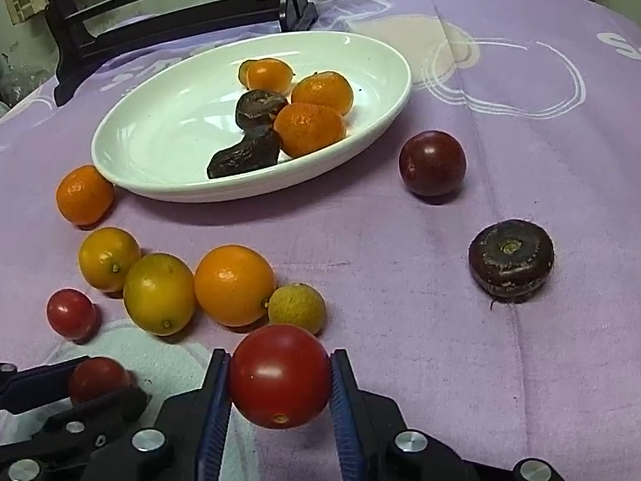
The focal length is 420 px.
The red tomato at [280, 370] has a width of 3 centimetres.
From the camera's viewpoint, the farther of the dark brown fruit at [510, 257] and the plate at [155, 143] is the plate.
The scene depth at the red tomato at [280, 370] is 11 centimetres.
